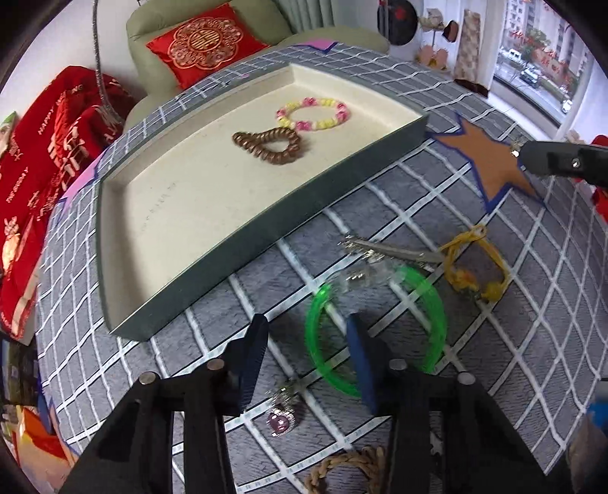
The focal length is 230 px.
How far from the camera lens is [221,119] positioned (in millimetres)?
237

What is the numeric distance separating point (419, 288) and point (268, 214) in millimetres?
98

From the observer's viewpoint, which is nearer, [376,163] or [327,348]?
[327,348]

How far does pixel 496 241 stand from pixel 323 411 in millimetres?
166

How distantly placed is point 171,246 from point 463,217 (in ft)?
0.74

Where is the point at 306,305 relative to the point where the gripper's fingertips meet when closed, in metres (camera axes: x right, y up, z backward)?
(0.000, 0.008, -0.004)

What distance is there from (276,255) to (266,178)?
68mm

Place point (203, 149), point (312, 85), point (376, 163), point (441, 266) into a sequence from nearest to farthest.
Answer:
point (441, 266) → point (376, 163) → point (203, 149) → point (312, 85)

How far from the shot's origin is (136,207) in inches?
7.61

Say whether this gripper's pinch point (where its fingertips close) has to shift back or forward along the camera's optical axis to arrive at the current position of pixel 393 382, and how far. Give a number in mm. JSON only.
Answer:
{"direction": "back", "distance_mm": 63}

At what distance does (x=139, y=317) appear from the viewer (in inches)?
4.45

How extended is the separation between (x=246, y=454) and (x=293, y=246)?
13.8 cm

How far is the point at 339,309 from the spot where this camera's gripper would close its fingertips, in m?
0.02

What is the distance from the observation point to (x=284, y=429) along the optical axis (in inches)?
4.11

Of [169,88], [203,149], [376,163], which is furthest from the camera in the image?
[169,88]

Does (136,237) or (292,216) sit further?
(136,237)

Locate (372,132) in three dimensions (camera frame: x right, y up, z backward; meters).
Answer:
(0.062, 0.118, -0.189)

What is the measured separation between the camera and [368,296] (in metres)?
0.13

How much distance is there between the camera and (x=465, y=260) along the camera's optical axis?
13.1 centimetres

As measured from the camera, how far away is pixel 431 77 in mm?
248

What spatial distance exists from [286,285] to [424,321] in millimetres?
86

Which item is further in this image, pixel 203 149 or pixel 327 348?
pixel 203 149

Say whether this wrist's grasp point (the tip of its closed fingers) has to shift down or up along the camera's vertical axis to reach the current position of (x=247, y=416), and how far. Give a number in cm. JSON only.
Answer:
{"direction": "down", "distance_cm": 5.6}

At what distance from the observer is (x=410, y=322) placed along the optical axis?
0.12 metres

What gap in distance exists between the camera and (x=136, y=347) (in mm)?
135

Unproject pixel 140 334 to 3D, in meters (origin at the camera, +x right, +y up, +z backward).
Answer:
(-0.114, -0.051, -0.126)

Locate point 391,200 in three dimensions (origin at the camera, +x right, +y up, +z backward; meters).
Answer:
(0.061, 0.043, -0.157)
